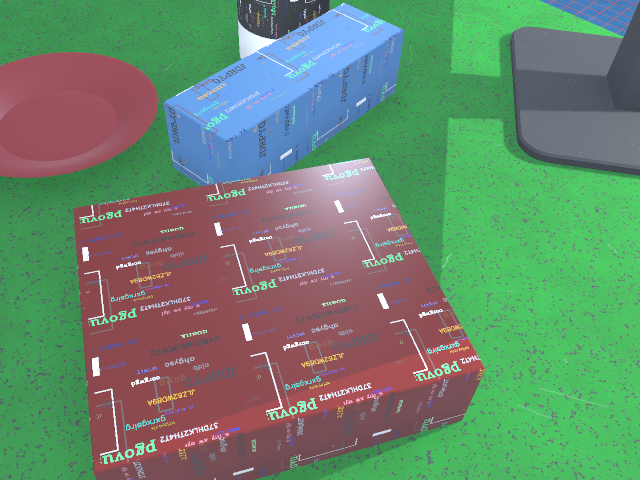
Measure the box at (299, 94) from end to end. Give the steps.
Actual size ≈ 23.0 cm
Edges: (173, 164), (402, 38)
Apparent size = √((402 - 173)² + (164 - 38)²) = 261 px
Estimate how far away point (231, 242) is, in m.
0.390
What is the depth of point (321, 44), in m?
0.538
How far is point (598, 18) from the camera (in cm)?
250.4
